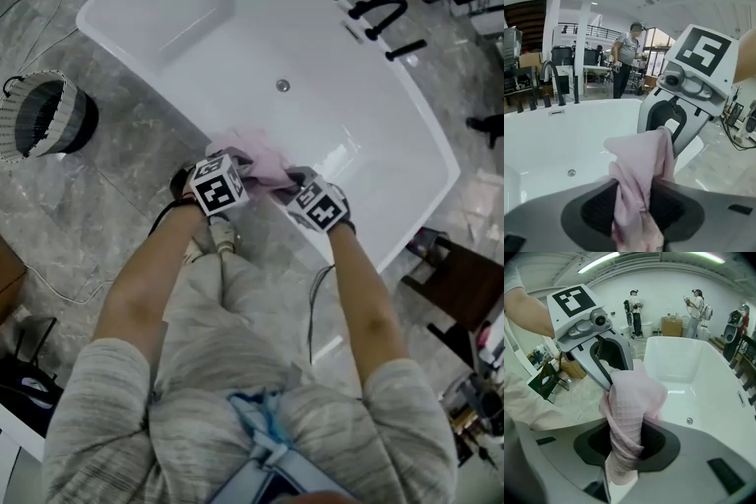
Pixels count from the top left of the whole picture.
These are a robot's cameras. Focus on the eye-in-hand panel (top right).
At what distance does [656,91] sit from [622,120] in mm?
793

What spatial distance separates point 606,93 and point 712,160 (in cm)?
333.6

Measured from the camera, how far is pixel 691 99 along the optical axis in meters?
0.124

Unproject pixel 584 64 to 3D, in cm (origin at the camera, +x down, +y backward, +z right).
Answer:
(-186.9, -254.6, -137.3)

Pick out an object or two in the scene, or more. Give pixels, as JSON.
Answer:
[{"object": "cloth", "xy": [639, 181]}]

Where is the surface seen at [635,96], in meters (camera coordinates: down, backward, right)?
(-1.164, -3.736, 0.200)

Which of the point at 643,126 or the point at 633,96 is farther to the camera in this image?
the point at 633,96

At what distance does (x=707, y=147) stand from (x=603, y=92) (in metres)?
3.329

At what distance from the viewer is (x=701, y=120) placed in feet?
0.392

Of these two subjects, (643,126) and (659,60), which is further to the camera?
(659,60)

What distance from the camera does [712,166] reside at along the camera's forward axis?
1110 millimetres

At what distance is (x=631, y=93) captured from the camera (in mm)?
3897

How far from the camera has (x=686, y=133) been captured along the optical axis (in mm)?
132

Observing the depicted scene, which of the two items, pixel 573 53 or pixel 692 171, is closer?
pixel 692 171

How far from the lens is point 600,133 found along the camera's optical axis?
85.7 cm

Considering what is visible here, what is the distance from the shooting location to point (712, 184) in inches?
33.53

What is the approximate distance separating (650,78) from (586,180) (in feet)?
13.357

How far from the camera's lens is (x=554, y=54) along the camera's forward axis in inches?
75.60
